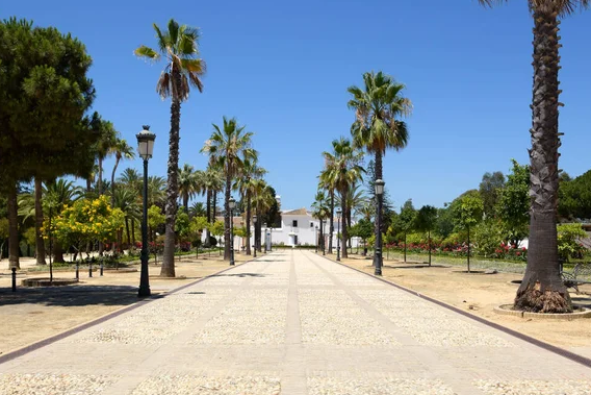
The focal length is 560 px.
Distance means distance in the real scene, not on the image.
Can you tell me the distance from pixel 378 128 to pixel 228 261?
57.3ft

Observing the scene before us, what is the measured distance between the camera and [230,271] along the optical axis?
30886 mm

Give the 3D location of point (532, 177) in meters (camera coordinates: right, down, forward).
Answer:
(5.48, -0.46, 13.10)

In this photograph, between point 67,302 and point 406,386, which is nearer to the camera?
point 406,386

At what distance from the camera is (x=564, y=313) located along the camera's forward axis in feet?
39.7

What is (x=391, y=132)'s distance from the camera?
3387cm

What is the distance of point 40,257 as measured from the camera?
35.7 metres

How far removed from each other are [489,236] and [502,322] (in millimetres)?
29119

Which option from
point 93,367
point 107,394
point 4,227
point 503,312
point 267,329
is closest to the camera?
point 107,394

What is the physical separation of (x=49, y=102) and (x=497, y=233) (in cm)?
3216

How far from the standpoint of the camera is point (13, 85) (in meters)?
14.2

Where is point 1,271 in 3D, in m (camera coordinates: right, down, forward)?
(-17.06, 4.29, 32.53)

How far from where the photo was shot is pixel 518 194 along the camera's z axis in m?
27.7

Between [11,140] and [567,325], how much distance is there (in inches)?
544

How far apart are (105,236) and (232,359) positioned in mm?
26836

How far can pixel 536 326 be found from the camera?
11.1m

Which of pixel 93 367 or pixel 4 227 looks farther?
pixel 4 227

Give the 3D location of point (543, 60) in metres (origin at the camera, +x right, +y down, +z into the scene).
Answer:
(5.63, -3.09, 12.83)

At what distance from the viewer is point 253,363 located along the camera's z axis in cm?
767

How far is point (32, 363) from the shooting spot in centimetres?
761

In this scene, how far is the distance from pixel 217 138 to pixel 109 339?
3391 centimetres

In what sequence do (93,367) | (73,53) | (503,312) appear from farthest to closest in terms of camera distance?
(73,53), (503,312), (93,367)

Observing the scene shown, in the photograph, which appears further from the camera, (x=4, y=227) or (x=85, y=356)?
(x=4, y=227)
